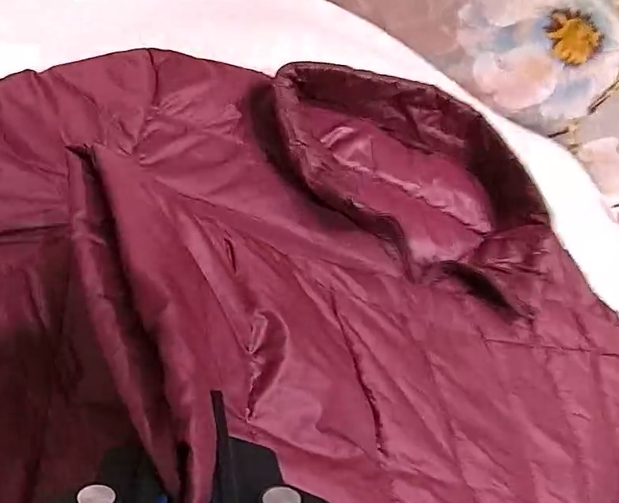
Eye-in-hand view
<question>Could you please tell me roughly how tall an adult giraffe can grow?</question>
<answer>About 5 to 6 metres.</answer>
<question>How far are the point at column 351, row 329 and the jacket @ column 347, row 335 from each other? Reply in plain English.</question>
<answer>Going straight from the point at column 351, row 329 to the jacket @ column 347, row 335 covers 0.5 centimetres.</answer>
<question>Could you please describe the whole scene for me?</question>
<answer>A shiny maroon garment with a raised collar and stitched seams is spread over a white surface. Fabric with a large flower print shows in the upper right corner. Dark parts with two round silver pieces, likely belonging to the gripper, are at the bottom edge.</answer>
<question>Of the point at column 38, row 188 and the point at column 310, row 162, which has the smaller depth? Reply in plain English.</question>
<answer>In the comparison between the point at column 38, row 188 and the point at column 310, row 162, the closer to the camera is the point at column 38, row 188.</answer>
<question>The point at column 455, row 10 — depth? Reply in plain English.</question>
<answer>The point at column 455, row 10 lies at roughly 43.4 centimetres from the camera.</answer>
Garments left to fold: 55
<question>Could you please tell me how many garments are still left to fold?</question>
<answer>There are 55 garments left to fold.</answer>
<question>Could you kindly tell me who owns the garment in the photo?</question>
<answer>I can't tell from the photo.</answer>
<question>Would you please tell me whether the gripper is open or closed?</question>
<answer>I can't tell for certain.</answer>
<question>camera to the point at column 530, row 265 longer than camera to the jacket @ column 347, row 335? Yes or no?</question>
<answer>Yes.</answer>
